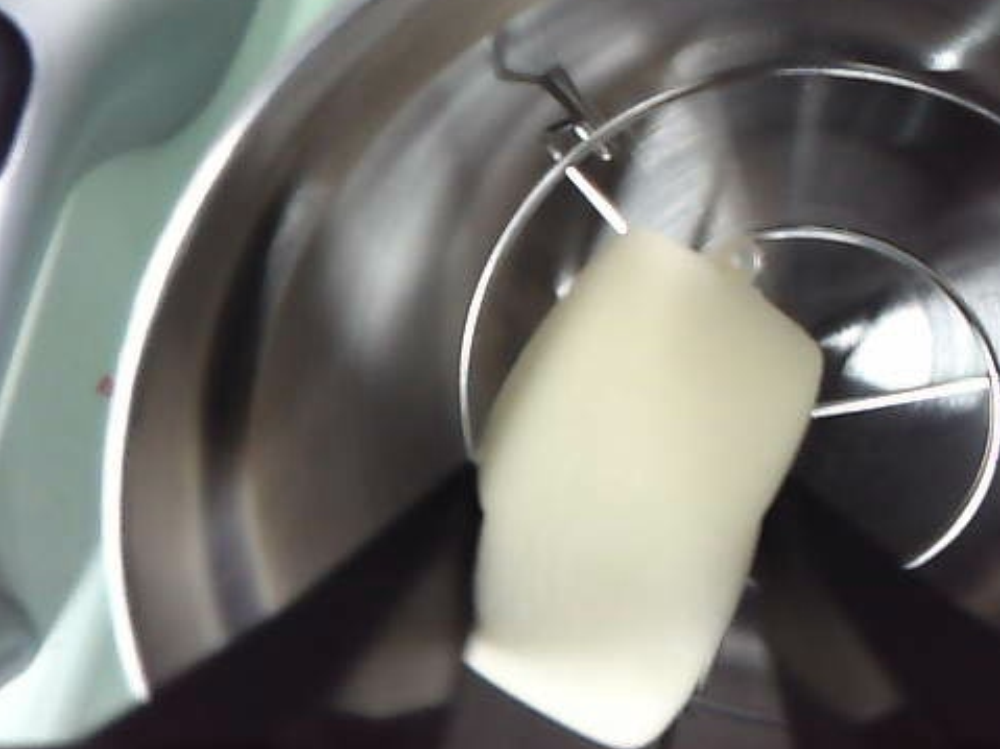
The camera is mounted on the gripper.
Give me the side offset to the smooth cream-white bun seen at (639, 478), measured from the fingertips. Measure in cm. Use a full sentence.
Compared with the fingertips, the smooth cream-white bun seen at (639, 478) sits off to the side by 0.2 cm to the right.
